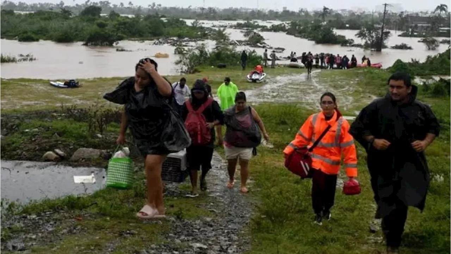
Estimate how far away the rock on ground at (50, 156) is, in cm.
962.5
